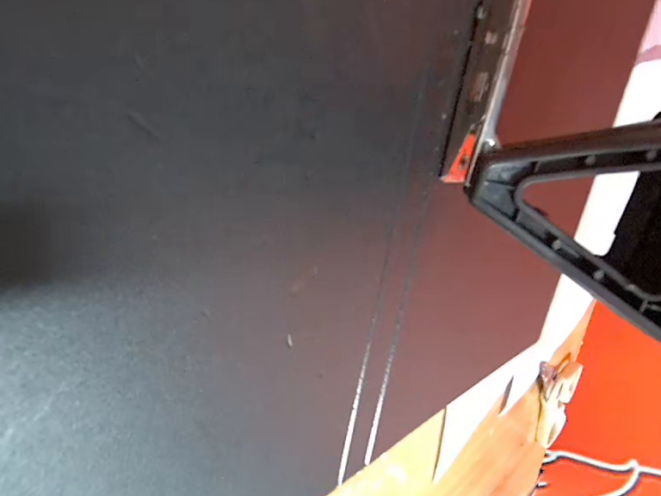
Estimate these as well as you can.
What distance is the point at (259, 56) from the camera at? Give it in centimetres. Estimated at 12 cm.
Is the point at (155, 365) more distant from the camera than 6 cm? Yes
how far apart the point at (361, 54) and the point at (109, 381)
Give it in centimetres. roughly 10 cm
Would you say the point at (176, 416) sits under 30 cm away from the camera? Yes
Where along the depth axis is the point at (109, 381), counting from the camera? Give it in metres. I'd say 0.10 m.
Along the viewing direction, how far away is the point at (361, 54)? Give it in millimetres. Roughly 154 mm.
